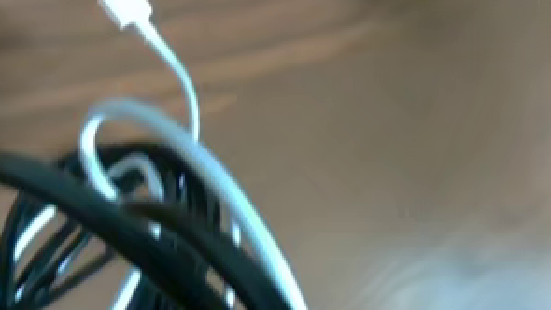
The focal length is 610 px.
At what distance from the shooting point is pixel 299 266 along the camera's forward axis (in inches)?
13.98

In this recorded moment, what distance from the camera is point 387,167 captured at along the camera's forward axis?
1.408ft

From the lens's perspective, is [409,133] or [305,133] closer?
[305,133]

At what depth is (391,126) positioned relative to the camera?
439 millimetres

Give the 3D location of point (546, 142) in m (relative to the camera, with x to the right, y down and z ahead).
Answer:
(0.295, -0.013, 0.648)

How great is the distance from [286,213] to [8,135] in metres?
0.16

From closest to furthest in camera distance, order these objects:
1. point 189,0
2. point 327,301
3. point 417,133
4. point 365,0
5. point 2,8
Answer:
1. point 2,8
2. point 189,0
3. point 327,301
4. point 365,0
5. point 417,133

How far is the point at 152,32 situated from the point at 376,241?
20.9cm

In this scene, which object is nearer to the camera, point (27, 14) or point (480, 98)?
point (27, 14)

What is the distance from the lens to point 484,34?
1.862 feet

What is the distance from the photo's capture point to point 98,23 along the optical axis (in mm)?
282

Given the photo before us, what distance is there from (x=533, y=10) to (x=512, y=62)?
0.327 ft

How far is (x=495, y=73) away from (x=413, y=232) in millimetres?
218

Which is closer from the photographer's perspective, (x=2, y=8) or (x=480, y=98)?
(x=2, y=8)

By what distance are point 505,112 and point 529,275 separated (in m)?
0.16

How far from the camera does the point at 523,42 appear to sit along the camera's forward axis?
632mm

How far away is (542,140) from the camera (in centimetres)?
64.0

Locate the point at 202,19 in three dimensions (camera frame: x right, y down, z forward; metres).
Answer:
(-0.038, -0.071, 0.327)

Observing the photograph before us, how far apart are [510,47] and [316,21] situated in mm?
302

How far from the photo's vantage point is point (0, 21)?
0.25 m

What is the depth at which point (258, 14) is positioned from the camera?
0.36 m

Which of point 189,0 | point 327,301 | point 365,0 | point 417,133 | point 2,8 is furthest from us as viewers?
point 417,133

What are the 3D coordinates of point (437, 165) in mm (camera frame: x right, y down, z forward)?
(130, 8, 478)
